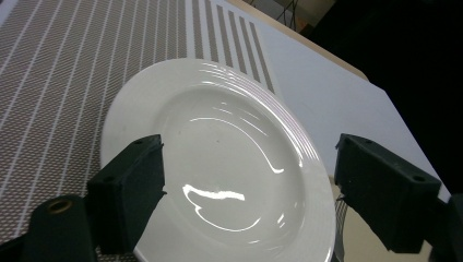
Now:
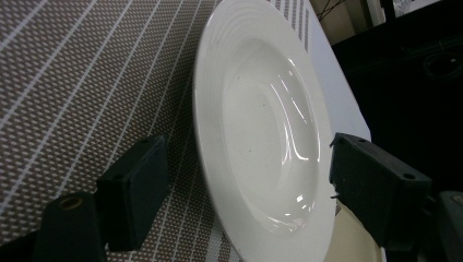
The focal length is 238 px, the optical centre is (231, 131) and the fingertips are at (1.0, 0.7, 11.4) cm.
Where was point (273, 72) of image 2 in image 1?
[216, 108]
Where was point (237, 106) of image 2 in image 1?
[185, 157]
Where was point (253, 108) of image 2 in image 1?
[206, 150]
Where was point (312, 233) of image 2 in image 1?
[308, 242]
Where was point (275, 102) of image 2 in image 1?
[232, 130]
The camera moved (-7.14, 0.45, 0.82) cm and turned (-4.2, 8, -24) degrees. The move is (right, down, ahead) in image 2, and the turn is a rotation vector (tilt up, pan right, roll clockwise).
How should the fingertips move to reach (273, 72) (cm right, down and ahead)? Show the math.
In image 1: (216, 108)
Lens distortion: small
Corrected for the turn = (216, 108) rotated by (4.2, -8, 24) degrees = (197, 79)
Shift in x = 197 − 273 = -76 px
Pixels from centre = 197 − 231 = -34 px
Depth = (focal length × move right − pixels from centre × move ahead) / shift = (238 × (-7.14) − (-34) × 0.82) / (-76) = (-1699.32 − (-27.88)) / (-76) = -1671.44 / (-76) = 22.0 cm
Right of the camera = (x − centre x) × depth / focal length = (273 − 231) × 22.0 / 238 = 3.9 cm
Down from the camera = (y − centre y) × depth / focal length = (72 − 131) × 22.0 / 238 = -5.5 cm
From the fingertips = (right, down, depth) − fingertips = (3.9, -5.5, 22.0) − (1.0, 0.7, 11.4) = (2.9, -6.2, 10.6) cm
Would the fingertips close on that exact spot? no
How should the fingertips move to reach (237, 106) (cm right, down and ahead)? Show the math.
In image 1: (185, 157)
Lens distortion: small
Corrected for the turn = (185, 157) rotated by (4.2, -8, 24) degrees = (147, 112)
Shift in x = 147 − 237 = -90 px
Pixels from centre = 147 − 231 = -84 px
Depth = (focal length × move right − pixels from centre × move ahead) / shift = (238 × (-7.14) − (-84) × 0.82) / (-90) = (-1699.32 − (-68.88)) / (-90) = -1630.44 / (-90) = 18.1 cm
Right of the camera = (x − centre x) × depth / focal length = (237 − 231) × 18.1 / 238 = 0.5 cm
Down from the camera = (y − centre y) × depth / focal length = (106 − 131) × 18.1 / 238 = -1.9 cm
From the fingertips = (right, down, depth) − fingertips = (0.5, -1.9, 18.1) − (1.0, 0.7, 11.4) = (-0.5, -2.6, 6.7) cm
Would the fingertips close on that exact spot? no
